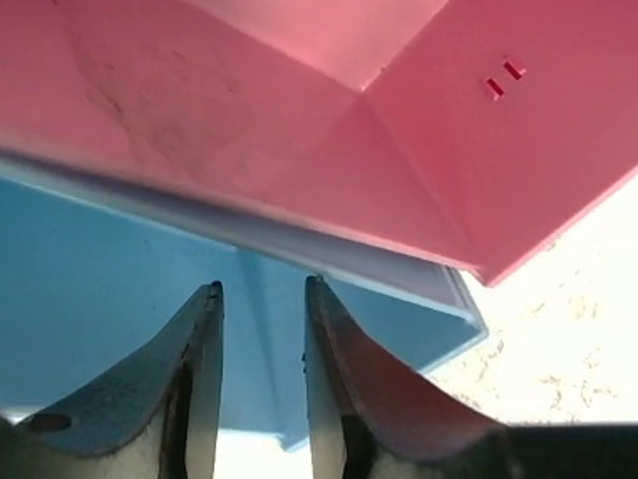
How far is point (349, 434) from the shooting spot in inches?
3.10

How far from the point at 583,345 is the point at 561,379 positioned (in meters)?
0.017

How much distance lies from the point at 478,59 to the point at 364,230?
0.257 feet

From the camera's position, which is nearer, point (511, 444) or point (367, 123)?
point (511, 444)

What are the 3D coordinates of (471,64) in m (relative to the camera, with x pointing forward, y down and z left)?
(0.193, -0.051, -0.044)

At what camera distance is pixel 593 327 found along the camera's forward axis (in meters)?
0.247

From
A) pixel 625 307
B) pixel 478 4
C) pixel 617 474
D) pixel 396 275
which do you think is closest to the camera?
pixel 617 474

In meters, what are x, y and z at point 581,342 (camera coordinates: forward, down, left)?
(0.250, 0.038, -0.096)

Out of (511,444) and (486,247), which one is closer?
(511,444)

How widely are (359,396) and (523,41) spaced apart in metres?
0.133

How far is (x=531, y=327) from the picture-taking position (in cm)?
24.8

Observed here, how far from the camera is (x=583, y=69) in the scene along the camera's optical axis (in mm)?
169

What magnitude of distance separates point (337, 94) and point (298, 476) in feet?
0.576

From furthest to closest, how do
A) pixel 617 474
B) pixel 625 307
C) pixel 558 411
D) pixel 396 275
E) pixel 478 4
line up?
1. pixel 558 411
2. pixel 625 307
3. pixel 478 4
4. pixel 396 275
5. pixel 617 474

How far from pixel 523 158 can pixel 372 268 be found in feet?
0.188

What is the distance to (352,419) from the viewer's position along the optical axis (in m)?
0.078

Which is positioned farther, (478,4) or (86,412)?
(478,4)

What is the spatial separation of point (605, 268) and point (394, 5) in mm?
118

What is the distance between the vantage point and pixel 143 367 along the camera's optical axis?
0.094 meters

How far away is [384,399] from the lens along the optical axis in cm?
8.5

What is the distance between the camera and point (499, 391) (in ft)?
0.861

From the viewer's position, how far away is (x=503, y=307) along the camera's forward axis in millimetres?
245

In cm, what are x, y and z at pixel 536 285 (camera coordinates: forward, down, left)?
(24.0, 1.6, -7.7)
